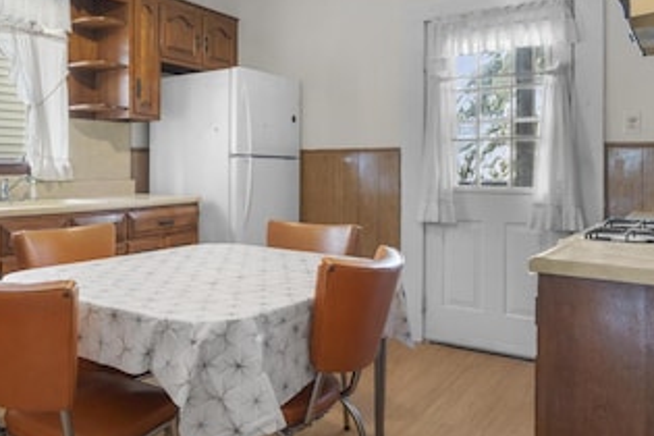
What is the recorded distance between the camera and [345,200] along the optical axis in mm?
4302

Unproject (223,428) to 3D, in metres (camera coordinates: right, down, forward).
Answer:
(-0.23, 0.45, 1.30)

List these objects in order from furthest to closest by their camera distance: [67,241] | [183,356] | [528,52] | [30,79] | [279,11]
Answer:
[279,11], [528,52], [30,79], [67,241], [183,356]

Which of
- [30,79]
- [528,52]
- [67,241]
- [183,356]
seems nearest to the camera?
[183,356]

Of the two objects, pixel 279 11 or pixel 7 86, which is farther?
pixel 279 11

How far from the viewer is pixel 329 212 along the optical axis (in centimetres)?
439

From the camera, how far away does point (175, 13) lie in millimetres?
3874

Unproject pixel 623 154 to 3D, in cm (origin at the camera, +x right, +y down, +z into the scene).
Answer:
(152, -36, 352)

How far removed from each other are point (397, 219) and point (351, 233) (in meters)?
1.74

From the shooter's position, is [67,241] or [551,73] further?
[551,73]

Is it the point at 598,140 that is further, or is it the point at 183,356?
the point at 598,140

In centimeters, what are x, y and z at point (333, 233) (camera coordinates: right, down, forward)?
(0, 6, 249)

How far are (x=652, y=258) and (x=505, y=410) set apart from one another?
1.69 m

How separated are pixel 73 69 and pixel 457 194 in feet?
8.30

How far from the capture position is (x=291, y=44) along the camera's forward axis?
14.5 feet

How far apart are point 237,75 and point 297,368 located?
2606 mm

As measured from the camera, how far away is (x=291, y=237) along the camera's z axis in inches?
101

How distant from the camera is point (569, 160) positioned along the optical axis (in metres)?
3.52

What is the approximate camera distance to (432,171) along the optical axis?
12.8 feet

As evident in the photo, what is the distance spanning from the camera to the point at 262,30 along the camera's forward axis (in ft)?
14.8

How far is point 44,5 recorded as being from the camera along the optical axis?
3.10m

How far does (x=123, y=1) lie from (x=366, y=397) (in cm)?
267

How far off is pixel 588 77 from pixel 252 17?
2.37 meters
